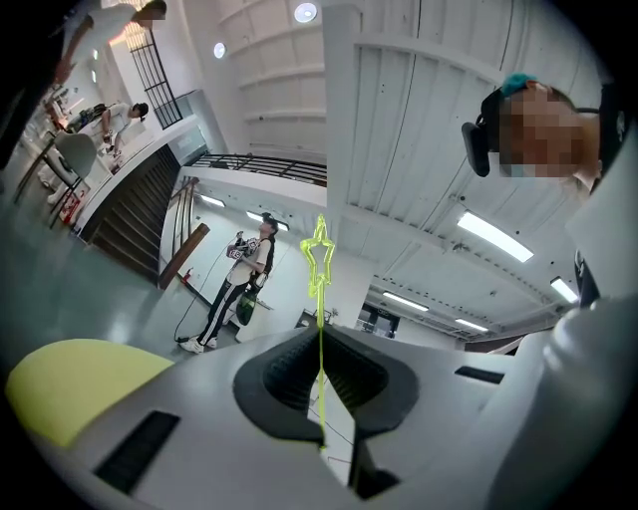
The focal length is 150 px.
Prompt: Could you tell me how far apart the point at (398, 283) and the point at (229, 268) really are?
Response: 394 centimetres

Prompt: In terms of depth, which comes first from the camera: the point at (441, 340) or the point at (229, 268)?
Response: the point at (229, 268)

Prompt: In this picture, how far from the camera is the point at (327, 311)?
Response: 260 centimetres

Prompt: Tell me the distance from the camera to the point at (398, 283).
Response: 330 centimetres

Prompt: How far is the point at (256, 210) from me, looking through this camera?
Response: 359 centimetres

